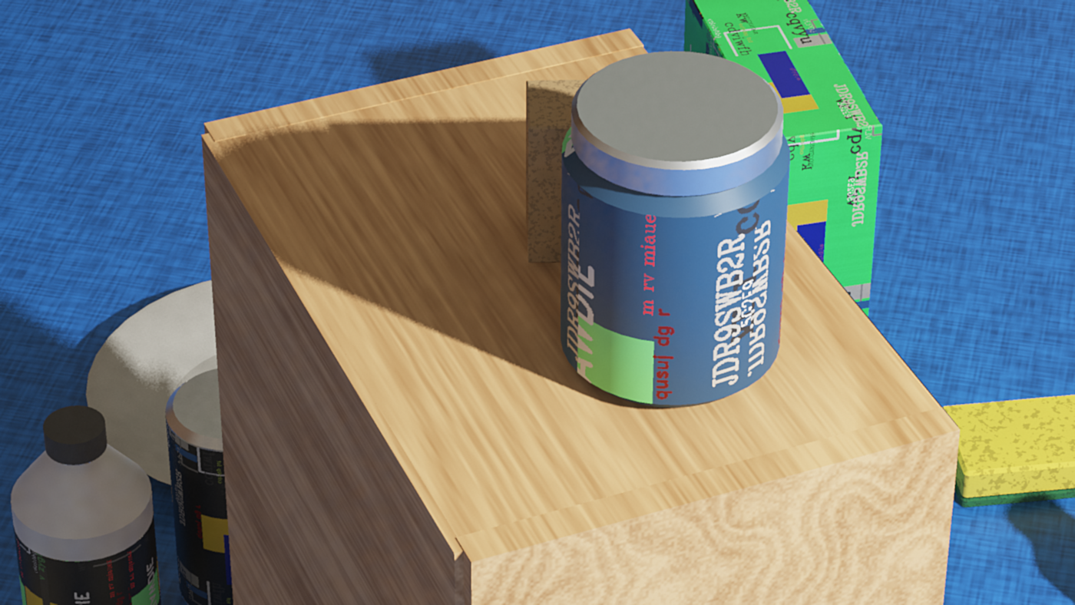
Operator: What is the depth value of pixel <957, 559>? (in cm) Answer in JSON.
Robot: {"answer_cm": 178}
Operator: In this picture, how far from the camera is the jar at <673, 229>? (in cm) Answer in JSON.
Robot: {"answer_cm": 119}
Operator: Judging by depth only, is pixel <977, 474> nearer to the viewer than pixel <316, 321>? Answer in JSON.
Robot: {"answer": false}
